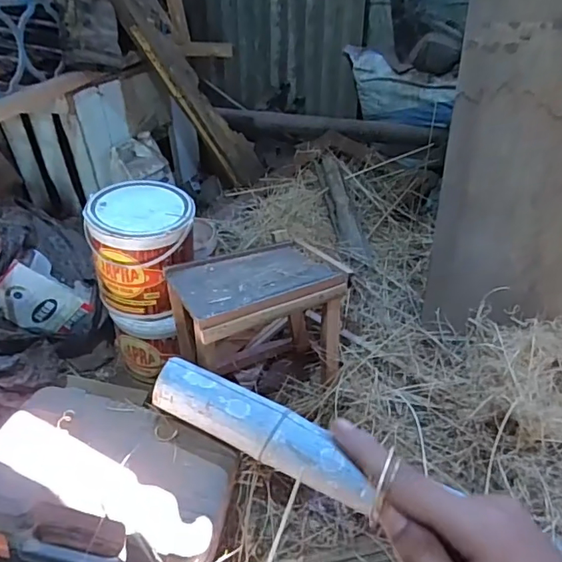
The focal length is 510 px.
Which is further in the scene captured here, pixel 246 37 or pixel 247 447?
pixel 246 37

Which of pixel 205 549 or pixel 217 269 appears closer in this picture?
pixel 205 549

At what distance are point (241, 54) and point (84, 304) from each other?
1.382 metres

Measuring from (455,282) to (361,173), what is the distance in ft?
2.023

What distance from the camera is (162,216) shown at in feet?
2.871

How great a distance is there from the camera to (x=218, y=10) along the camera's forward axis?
200.7cm

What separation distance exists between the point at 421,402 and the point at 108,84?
41.17 inches

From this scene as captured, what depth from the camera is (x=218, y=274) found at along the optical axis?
0.858m

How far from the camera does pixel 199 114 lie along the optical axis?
140.8cm

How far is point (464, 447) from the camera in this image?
0.806 metres

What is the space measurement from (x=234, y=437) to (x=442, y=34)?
1.414 m

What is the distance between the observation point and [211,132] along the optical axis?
1423 mm

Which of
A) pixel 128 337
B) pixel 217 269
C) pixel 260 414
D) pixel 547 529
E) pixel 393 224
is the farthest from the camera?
pixel 393 224

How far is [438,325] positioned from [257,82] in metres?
1.499

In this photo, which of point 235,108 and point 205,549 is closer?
point 205,549

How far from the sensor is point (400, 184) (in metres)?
1.432

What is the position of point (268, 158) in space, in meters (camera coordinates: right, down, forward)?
(-0.044, -0.419, 1.753)

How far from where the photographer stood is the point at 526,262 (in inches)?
34.52

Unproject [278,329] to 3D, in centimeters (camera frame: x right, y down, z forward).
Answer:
(-0.5, 10.2, 107.2)

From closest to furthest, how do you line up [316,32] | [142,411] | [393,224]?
[142,411], [393,224], [316,32]

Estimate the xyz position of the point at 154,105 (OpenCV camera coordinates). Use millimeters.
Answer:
(-357, -496, 1454)

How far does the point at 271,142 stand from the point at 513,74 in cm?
113.1

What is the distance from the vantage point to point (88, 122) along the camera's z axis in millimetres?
1243
